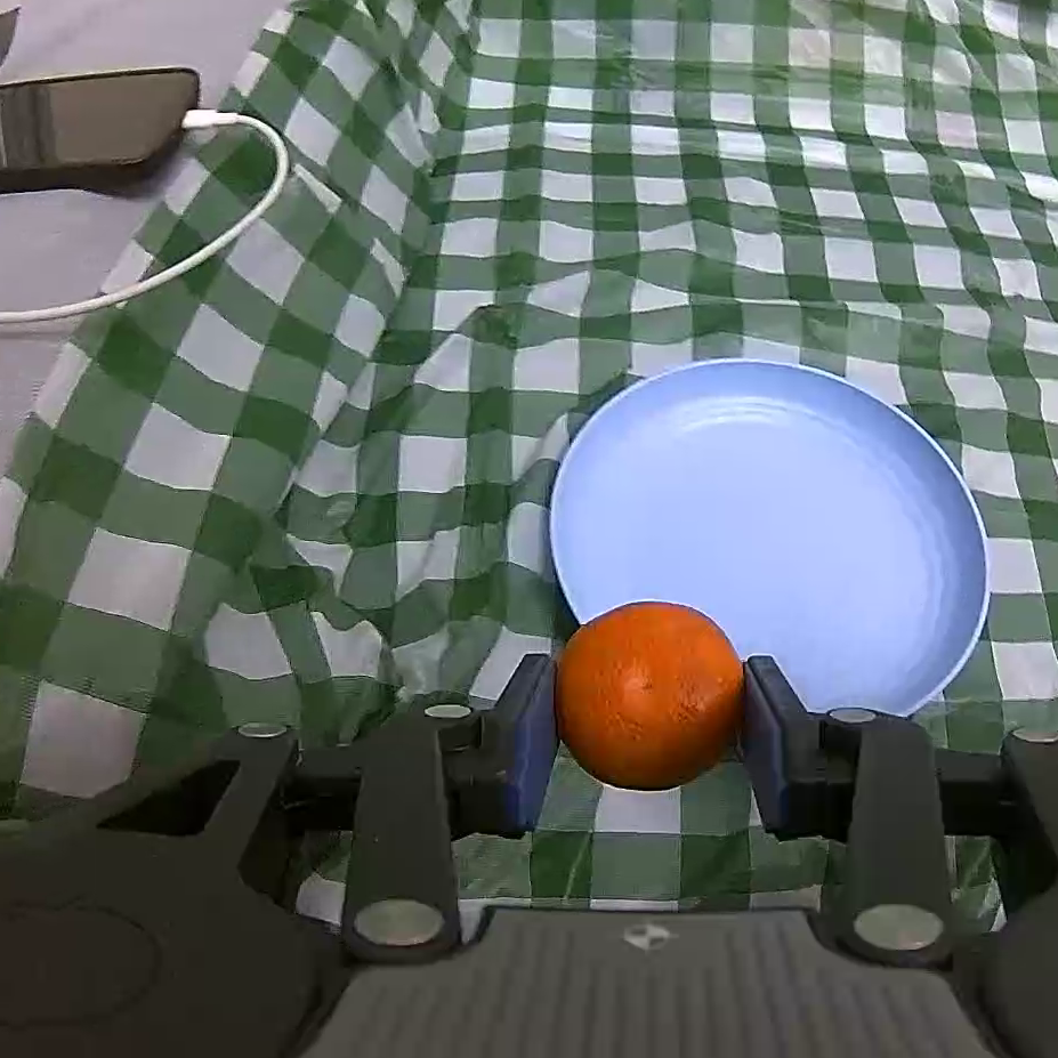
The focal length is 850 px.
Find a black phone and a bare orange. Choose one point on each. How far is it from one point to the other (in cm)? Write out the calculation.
Black phone: pixel (35, 135), depth: about 26.9 cm
Bare orange: pixel (648, 696), depth: about 13.5 cm
Offset in the image plane: about 31.6 cm
Depth offset = 26.9 - 13.5 = 13.4 cm
Straight-line distance = sqrt(offset in the image plane^2 + depth offset^2) = sqrt(31.6^2 + 13.4^2) = 34.3 cm
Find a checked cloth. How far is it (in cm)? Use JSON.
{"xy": [851, 49], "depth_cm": 60.6}
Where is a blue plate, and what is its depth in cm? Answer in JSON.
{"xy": [772, 506], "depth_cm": 40.1}
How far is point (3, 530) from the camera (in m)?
0.199
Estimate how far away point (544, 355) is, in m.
0.437
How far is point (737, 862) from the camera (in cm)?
29.6
